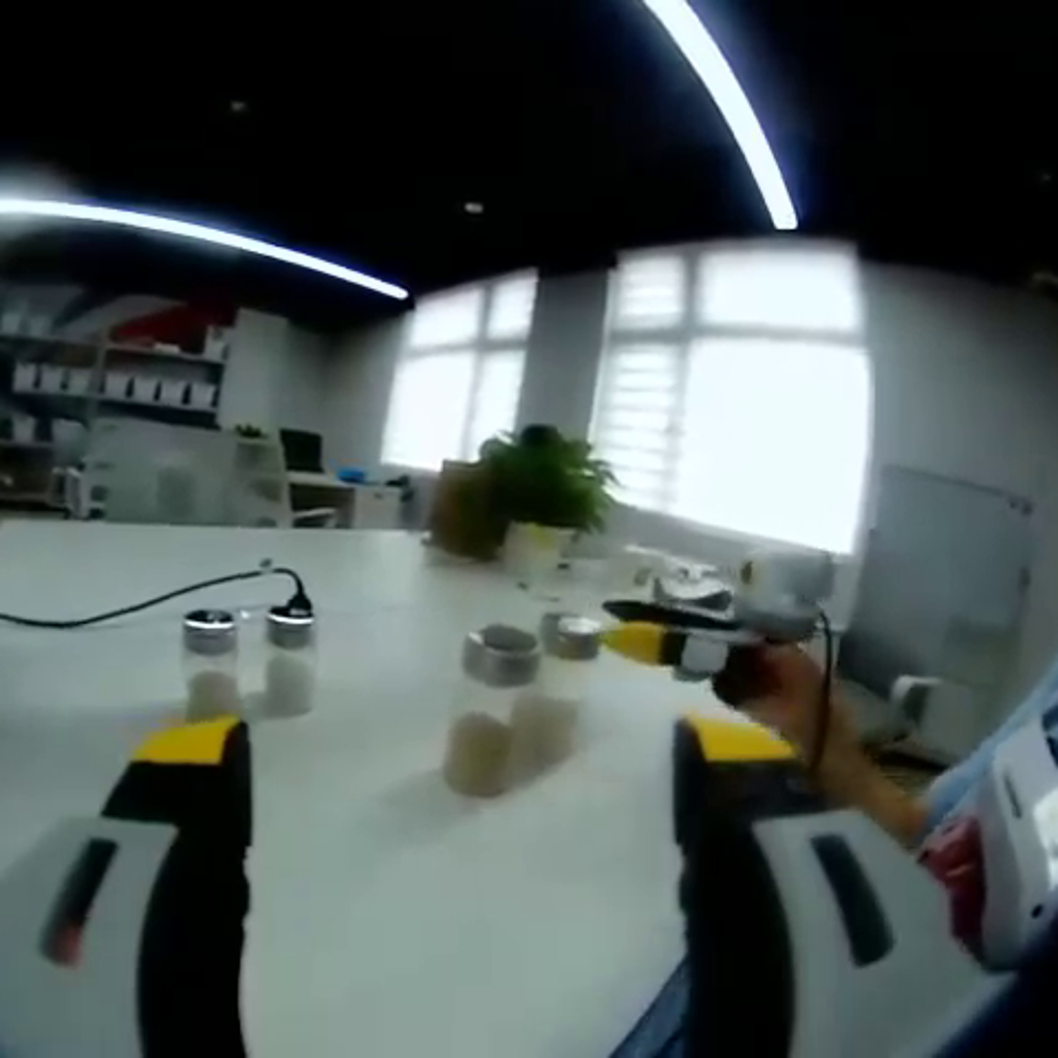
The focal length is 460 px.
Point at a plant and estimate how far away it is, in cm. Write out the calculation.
Position in the image: (547, 479)
Endpoints: (486, 478), (613, 478)
Apparent size = 613 − 486 = 127 px
True size ≈ 32.2 cm
Depth = focal length × true size / apparent size = 460 × 32.2 / 127 = 116.6 cm
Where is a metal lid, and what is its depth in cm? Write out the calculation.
Position in the image: (499, 655)
Endpoints: (463, 655), (538, 655)
Apparent size = 538 − 463 = 75 px
True size ≈ 5.0 cm
Depth = focal length × true size / apparent size = 460 × 5.0 / 75 = 30.7 cm
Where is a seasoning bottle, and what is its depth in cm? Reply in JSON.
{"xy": [210, 629], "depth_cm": 30.4}
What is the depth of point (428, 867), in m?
0.220
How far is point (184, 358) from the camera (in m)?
4.032
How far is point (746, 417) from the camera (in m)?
2.122
